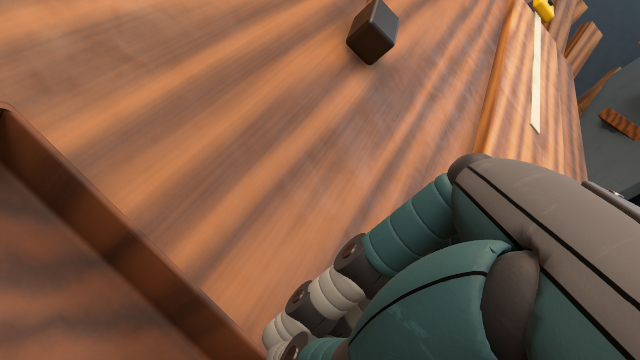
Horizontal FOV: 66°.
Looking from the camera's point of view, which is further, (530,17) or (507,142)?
(530,17)

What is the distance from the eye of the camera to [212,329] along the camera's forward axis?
263 mm

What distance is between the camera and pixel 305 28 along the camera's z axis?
544 mm

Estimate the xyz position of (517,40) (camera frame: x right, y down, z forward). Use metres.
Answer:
(0.447, -0.316, 1.123)

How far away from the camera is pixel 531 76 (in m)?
1.046

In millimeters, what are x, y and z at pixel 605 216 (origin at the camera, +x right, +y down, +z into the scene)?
(42, 5, 74)

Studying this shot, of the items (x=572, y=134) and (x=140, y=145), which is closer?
(x=140, y=145)

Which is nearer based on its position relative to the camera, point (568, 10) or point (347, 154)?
point (347, 154)

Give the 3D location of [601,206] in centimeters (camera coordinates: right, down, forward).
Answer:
(4.4, 0.4, 7.7)

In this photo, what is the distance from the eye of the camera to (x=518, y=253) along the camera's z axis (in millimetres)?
78

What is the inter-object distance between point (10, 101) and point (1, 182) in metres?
0.054

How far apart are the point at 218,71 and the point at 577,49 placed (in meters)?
2.188

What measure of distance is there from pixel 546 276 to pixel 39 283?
24.0 centimetres

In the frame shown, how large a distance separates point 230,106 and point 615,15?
318.6 cm

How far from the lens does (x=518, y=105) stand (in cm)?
87.0

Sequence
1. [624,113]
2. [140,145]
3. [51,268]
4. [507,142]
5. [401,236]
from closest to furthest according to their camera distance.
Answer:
[401,236] < [51,268] < [140,145] < [507,142] < [624,113]

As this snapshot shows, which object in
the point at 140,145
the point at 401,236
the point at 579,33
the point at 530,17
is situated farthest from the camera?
the point at 579,33

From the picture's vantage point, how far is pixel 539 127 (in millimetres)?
880

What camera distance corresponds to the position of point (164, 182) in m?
0.320

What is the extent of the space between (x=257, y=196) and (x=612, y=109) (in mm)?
2139

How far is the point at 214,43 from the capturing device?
1.389ft

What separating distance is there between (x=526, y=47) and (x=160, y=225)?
42.59 inches

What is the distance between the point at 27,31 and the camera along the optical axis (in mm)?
304
